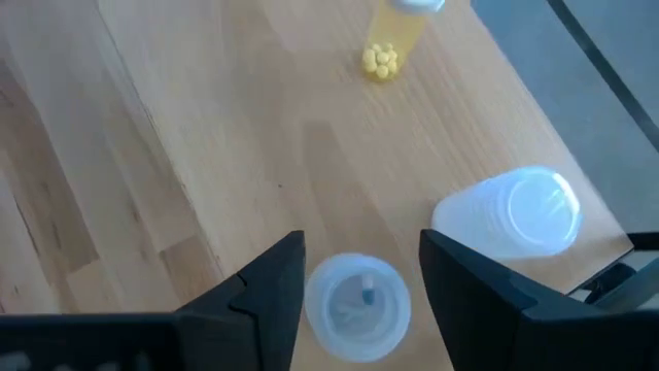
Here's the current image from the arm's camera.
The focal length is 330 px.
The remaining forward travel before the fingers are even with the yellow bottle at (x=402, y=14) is 2.1 inches.
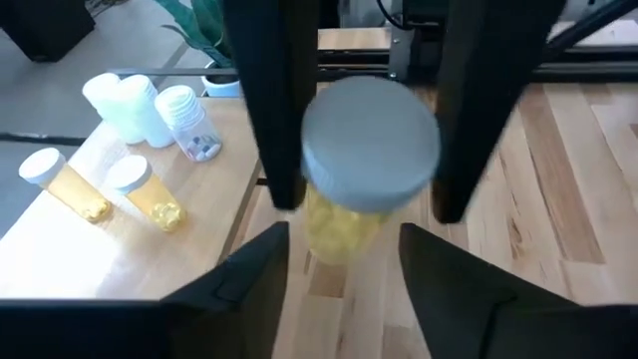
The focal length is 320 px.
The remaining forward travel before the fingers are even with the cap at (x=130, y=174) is 4.3 inches.
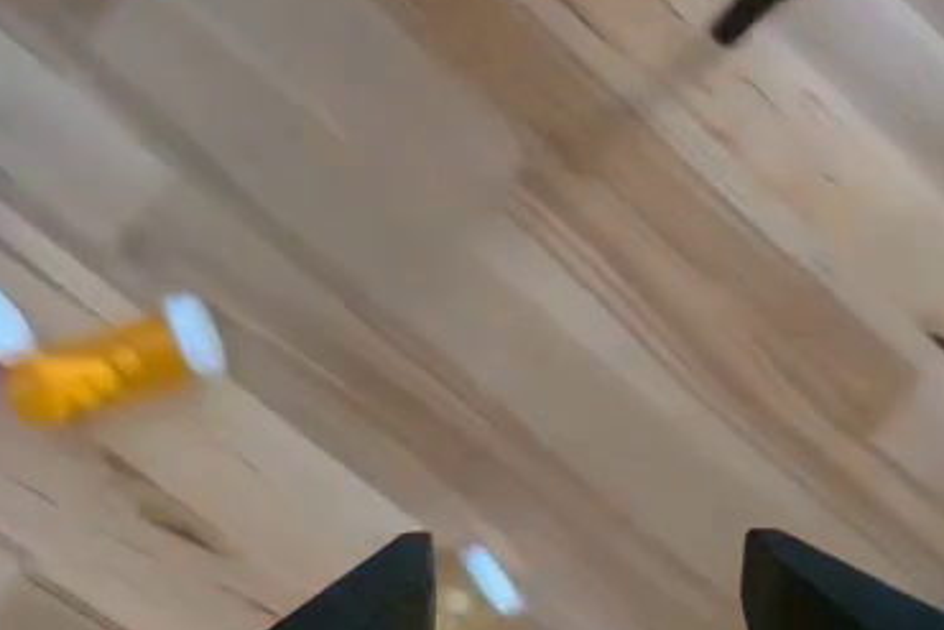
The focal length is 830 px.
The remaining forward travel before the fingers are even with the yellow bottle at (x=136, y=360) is 6.7 inches.
